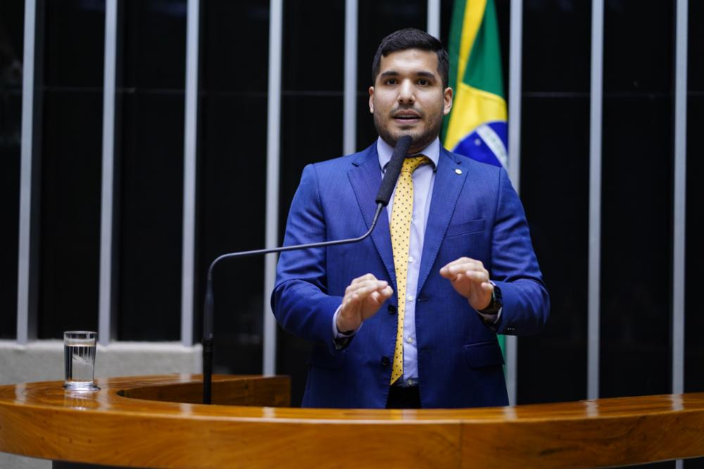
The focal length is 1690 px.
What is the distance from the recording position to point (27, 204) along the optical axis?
8297mm

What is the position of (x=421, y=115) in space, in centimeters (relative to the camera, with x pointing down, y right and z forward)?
(-32, 19, 457)

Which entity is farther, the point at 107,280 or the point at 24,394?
the point at 107,280

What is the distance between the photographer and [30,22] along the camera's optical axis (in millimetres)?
8320

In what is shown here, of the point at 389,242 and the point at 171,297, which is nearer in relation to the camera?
the point at 389,242

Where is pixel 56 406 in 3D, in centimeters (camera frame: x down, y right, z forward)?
(35, -59, 341)

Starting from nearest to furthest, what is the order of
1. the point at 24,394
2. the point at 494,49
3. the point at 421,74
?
the point at 24,394 → the point at 421,74 → the point at 494,49

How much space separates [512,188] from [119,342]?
4.12 meters

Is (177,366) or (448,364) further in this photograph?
(177,366)

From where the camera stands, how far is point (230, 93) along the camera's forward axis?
28.4ft

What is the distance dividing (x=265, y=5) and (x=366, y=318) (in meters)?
4.94

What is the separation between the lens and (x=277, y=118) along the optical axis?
27.2 feet

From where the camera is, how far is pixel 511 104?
323 inches

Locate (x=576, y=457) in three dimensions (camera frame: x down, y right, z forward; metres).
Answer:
(0.42, 0.42, 3.18)

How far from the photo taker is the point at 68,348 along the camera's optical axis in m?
4.23

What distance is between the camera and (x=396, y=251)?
14.6ft

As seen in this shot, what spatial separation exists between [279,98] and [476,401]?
4.18 m

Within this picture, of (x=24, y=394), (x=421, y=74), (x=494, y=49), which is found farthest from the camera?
(x=494, y=49)

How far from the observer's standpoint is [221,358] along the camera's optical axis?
8648 millimetres

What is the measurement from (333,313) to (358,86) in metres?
4.73

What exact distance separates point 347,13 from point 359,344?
418 cm

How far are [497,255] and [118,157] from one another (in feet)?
14.1

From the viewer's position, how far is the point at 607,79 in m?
8.57
